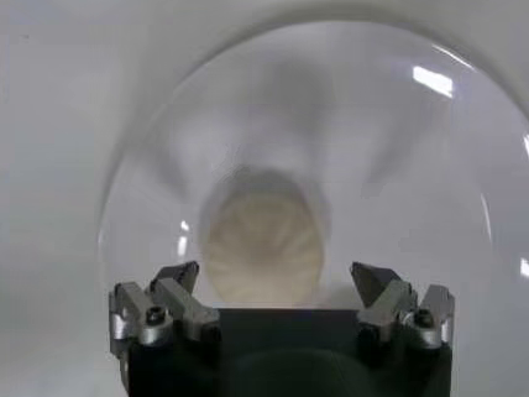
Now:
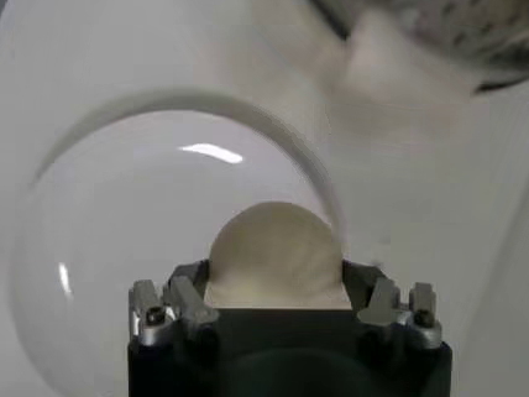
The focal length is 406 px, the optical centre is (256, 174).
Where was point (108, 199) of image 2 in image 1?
[224, 192]
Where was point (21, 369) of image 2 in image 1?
out of view
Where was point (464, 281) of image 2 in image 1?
out of view
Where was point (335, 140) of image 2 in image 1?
out of view
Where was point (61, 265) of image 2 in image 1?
hidden
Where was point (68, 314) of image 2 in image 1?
hidden
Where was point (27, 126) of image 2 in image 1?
[80, 127]
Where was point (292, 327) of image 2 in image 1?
on the gripper
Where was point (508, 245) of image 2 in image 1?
out of view
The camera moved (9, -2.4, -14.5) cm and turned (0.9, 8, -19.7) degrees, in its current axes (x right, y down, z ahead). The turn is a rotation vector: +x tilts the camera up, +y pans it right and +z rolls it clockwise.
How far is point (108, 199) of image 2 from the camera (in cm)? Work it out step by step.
Match in image 1: (224, 192)
Lens distortion: small
Corrected for the turn = (224, 192) rotated by (-0.9, -8, 19.7) degrees = (162, 177)
Parallax in x = 162 - 108 = 54 px
Pixels from centre = 162 - 256 = -94 px
Depth = (focal length · move right - pixels from centre · move ahead) / parallax = (406 · 9 - (-94) · (-14.5)) / 54 = (3654 - 1363) / 54 = 2291 / 54 = 42.4 cm
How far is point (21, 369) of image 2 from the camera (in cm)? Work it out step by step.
Match in image 1: out of view, so can't triangulate
Depth by eye ≈ 41.9 cm
